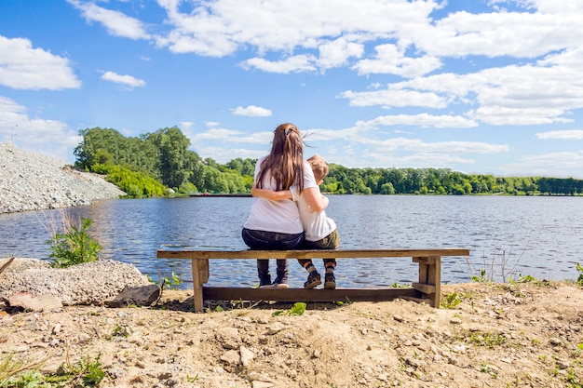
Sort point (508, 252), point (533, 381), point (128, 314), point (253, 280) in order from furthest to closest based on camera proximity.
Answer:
point (508, 252) > point (253, 280) > point (128, 314) > point (533, 381)

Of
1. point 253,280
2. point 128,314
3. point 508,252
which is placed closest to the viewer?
point 128,314

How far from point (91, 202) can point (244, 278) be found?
49.1 metres

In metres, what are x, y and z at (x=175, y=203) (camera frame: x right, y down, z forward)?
(-15.14, 1.22, 63.75)

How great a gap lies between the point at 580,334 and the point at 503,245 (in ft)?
58.7

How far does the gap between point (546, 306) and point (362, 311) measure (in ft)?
7.62

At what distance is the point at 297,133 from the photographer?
5980mm

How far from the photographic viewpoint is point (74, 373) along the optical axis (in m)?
3.76

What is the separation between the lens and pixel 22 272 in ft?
22.2

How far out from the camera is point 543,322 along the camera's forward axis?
5.41 meters

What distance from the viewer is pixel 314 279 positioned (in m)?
5.84

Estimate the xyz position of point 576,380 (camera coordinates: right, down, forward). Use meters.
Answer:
(2.41, 1.57, 4.12)

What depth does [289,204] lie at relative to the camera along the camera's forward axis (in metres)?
5.91

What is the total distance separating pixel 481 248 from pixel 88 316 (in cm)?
1801

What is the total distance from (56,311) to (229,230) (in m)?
22.1

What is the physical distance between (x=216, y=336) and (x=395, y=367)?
1.57 metres

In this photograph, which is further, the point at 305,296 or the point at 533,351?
the point at 305,296

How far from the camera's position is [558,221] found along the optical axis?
3762 centimetres

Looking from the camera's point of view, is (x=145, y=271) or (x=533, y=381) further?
(x=145, y=271)

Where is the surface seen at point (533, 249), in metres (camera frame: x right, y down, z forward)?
(10.01, 2.31, 20.22)

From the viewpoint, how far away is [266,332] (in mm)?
4434

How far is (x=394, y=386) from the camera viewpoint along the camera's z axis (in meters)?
3.79

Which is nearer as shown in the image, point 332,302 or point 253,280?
point 332,302
